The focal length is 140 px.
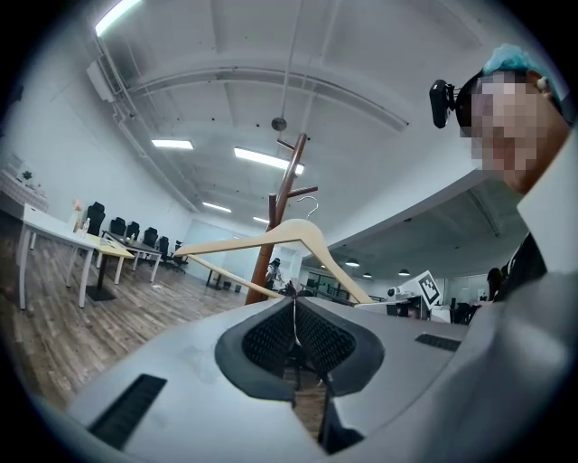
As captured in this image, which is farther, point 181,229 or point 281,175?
point 181,229

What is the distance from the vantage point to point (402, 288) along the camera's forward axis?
0.744 ft

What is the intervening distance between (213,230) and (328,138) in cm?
532.0

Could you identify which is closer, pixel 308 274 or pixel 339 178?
pixel 339 178

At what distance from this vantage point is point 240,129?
2.37 m

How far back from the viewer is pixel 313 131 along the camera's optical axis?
2125mm

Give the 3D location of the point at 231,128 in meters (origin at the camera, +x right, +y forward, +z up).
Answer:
(-1.256, 2.370, 2.169)

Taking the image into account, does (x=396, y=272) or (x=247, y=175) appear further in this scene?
(x=396, y=272)

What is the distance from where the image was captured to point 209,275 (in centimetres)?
419.5

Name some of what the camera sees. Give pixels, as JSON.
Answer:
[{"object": "hanger", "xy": [292, 238]}]

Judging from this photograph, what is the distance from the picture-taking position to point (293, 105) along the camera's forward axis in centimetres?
173.3

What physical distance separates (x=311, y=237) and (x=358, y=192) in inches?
110.91

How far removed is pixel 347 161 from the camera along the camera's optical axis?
2.52 m

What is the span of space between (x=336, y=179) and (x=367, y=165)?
0.82m

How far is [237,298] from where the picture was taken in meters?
3.70

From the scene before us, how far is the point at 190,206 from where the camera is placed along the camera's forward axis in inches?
199.39

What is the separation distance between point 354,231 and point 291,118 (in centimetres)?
230.3

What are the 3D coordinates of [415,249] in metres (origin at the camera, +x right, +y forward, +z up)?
(4.756, 4.096, -0.699)
